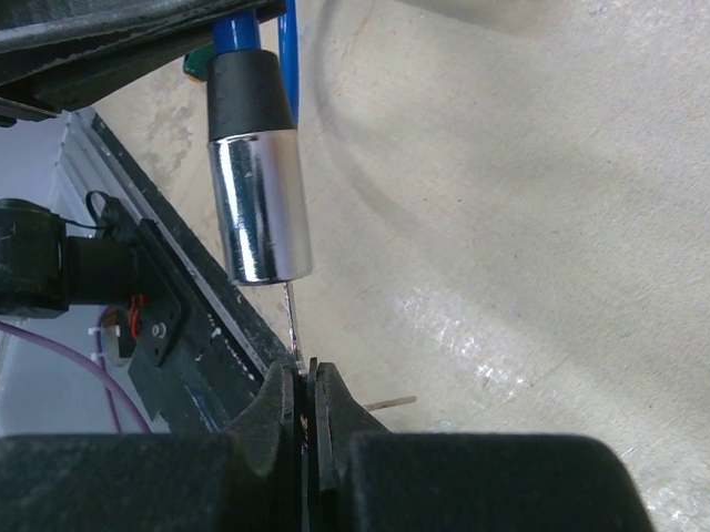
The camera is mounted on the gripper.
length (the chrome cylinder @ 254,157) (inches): 1.5
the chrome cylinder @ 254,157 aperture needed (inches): 0.9
